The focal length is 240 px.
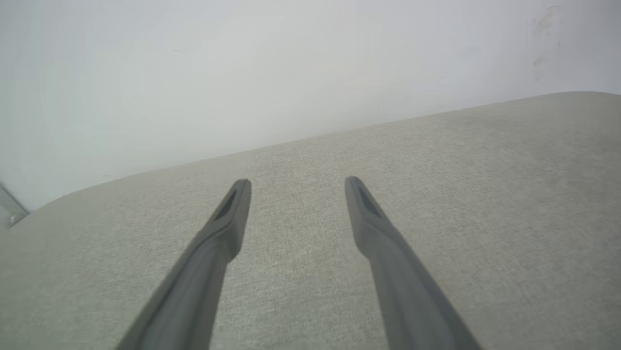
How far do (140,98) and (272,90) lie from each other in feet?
0.918

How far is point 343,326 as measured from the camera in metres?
0.152

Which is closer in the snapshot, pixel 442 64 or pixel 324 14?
pixel 324 14

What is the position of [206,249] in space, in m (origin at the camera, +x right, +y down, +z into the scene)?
(-0.033, 0.024, 0.077)

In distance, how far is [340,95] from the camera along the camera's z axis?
1.818ft

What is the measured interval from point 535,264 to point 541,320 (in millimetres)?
42

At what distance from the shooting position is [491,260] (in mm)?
172

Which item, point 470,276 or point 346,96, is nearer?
point 470,276

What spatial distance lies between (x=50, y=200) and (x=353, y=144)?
77.7cm

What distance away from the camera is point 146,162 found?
0.570 meters

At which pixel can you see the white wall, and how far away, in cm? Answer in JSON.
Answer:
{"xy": [242, 73], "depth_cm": 49.7}

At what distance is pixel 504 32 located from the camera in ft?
1.743

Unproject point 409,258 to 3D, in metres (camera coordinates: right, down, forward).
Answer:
(0.028, 0.023, 0.067)

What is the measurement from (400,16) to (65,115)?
29.33 inches

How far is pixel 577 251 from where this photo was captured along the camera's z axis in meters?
0.165

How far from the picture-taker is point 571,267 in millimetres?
158

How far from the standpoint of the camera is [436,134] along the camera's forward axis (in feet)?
1.125

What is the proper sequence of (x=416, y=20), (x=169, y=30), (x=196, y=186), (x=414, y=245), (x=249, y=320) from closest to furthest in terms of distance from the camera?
(x=249, y=320) < (x=414, y=245) < (x=196, y=186) < (x=169, y=30) < (x=416, y=20)
